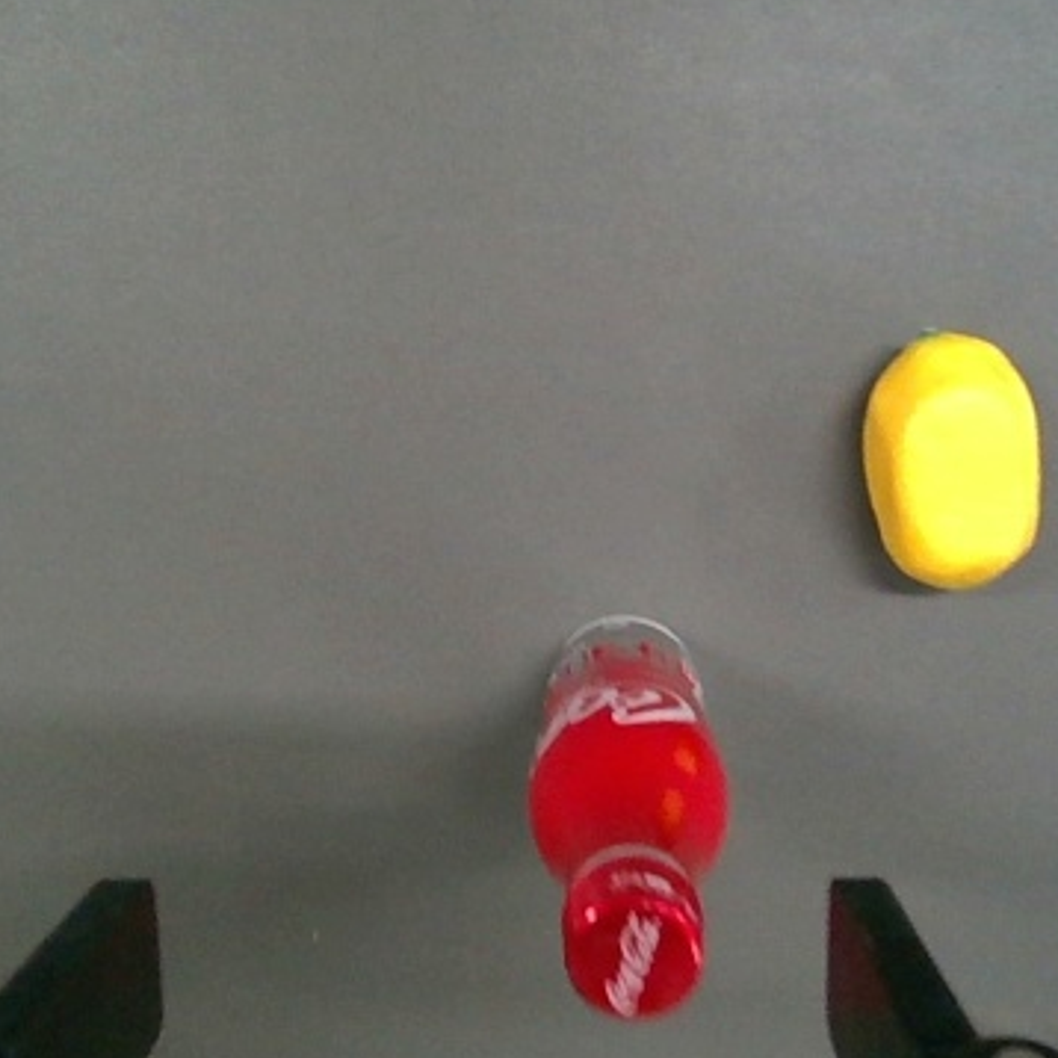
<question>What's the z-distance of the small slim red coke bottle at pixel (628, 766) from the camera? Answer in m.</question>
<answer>About 0.272 metres</answer>
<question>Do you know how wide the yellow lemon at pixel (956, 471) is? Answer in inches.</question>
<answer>About 2.1 inches</answer>
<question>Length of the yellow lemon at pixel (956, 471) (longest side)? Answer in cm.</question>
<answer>About 7.9 centimetres</answer>
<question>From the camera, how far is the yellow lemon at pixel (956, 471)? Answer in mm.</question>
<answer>About 349 millimetres</answer>
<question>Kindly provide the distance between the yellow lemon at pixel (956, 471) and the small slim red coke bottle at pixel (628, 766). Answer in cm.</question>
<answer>About 15.0 centimetres</answer>
